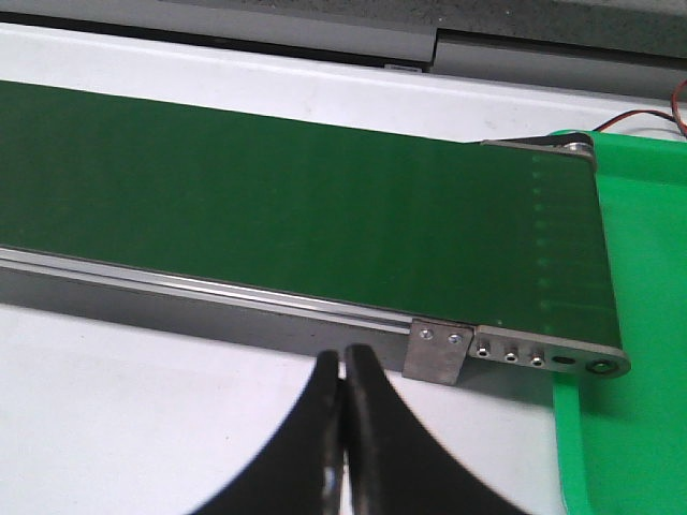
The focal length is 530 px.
Now find how far pixel column 190, row 484 is from pixel column 573, row 274. Give it in inches. No need to be exact. Number only. 10
is pixel column 94, row 307 closer than 9 inches to the camera
True or false? False
From the camera, how far is pixel column 224, row 160 (inches)? No need to be exact. Number only. 14
how far away is pixel column 656, row 174 from the camera in this shot
Give it in inches. No need to be exact. Number only. 17
What is the distance between the camera and pixel column 190, row 484 (inches)? No need to be exact. Number only. 12
As seen in the photo, which lies farther from the camera: pixel column 178, row 60 or pixel column 125, row 115? pixel column 178, row 60
Straight-line distance, pixel column 178, row 60 to pixel column 125, row 115 (inches)? No need to be exact. Number only. 8
Find the depth of pixel column 573, row 274. Give it in inches. No need to be exact. Number only. 12
